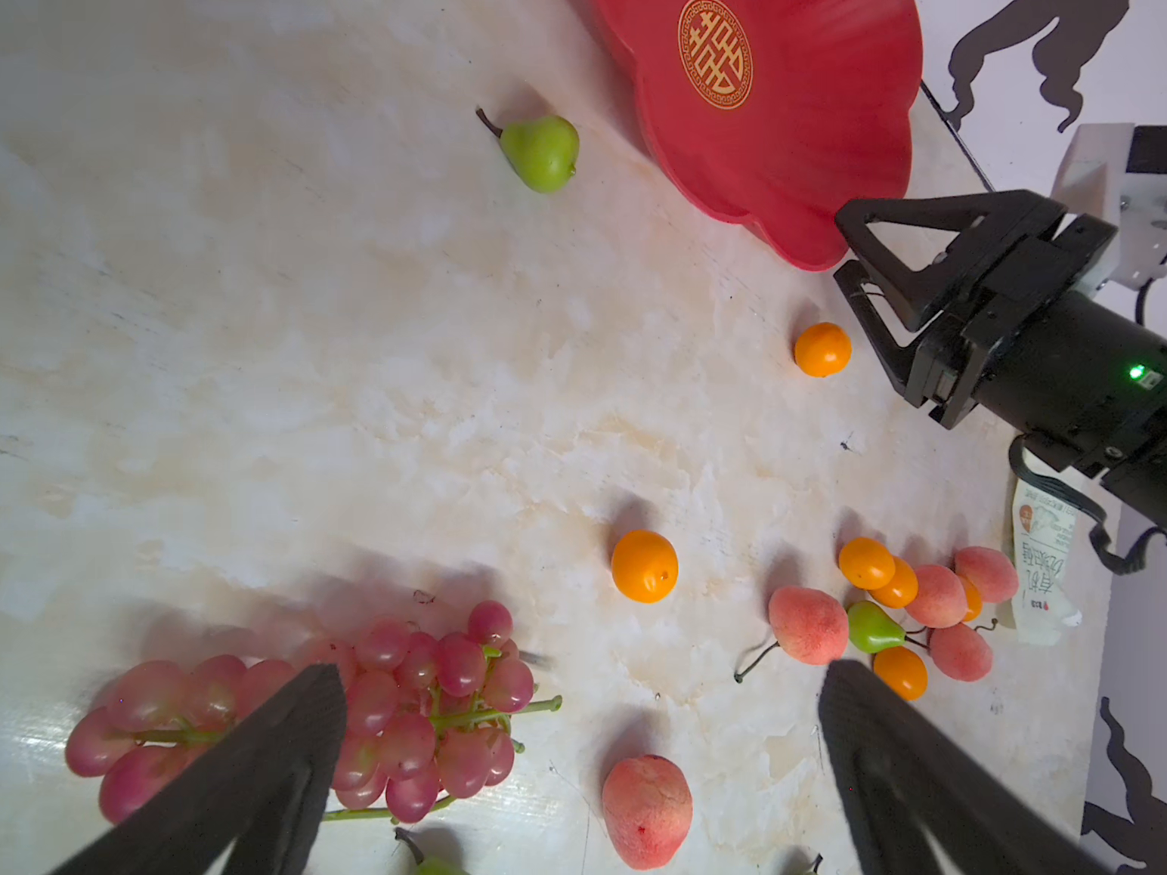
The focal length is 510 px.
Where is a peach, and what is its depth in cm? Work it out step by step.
Location: (646, 810)
Endpoints: (605, 821), (692, 803)
Span in the image = √((692 − 605)² + (821 − 803)²) = 89 px
True span ≈ 4.2 cm
Depth = focal length × true span / span in the image = 510 × 4.2 / 89 = 24.1 cm
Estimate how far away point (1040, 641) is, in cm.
48.8
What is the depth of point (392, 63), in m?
0.209
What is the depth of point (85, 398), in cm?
16.1
